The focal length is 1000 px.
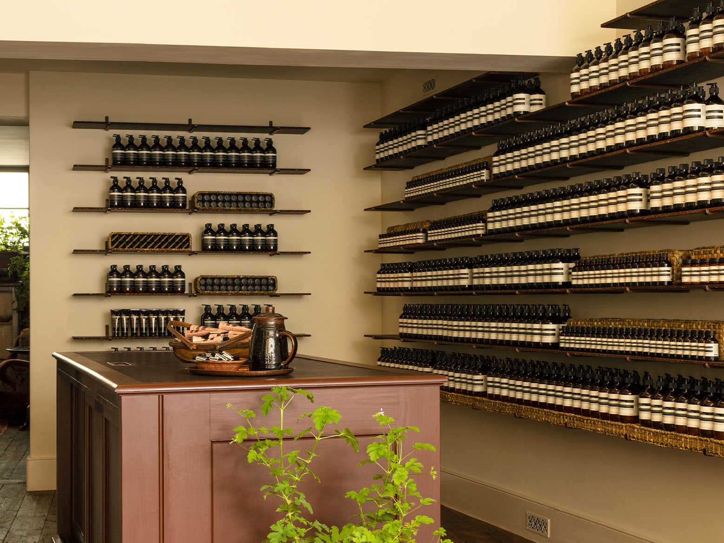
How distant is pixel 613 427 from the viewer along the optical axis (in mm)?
4451

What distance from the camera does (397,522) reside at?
9.44 feet

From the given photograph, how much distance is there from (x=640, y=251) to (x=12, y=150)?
7961 millimetres

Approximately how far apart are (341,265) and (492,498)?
2.31 metres

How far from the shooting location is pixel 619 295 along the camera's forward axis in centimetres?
498

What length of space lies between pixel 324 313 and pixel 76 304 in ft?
5.97

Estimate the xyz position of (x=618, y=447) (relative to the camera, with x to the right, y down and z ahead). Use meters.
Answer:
(1.26, 0.87, 4.96)

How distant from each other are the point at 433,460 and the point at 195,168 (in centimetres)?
422

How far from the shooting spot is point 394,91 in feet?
24.6

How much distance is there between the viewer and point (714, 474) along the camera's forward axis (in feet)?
14.0

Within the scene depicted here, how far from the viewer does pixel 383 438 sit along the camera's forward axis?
3.24m

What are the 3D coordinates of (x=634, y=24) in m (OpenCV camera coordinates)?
(1.24, -1.12, 4.57)

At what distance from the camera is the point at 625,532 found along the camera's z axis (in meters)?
4.84

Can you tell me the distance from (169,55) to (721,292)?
2716 millimetres

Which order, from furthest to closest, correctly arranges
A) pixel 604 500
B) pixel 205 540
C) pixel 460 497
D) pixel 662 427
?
1. pixel 460 497
2. pixel 604 500
3. pixel 662 427
4. pixel 205 540

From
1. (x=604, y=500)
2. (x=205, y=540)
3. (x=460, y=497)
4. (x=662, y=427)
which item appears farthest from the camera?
(x=460, y=497)

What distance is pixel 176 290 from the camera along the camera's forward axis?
7.12 metres

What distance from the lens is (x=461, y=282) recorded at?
239 inches

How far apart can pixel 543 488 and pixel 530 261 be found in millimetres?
1298

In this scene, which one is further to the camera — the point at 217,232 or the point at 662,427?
the point at 217,232

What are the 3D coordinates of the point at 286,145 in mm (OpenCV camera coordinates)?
(-577, -958, 7583)

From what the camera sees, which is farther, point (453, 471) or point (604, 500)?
point (453, 471)

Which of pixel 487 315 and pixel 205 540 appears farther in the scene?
pixel 487 315
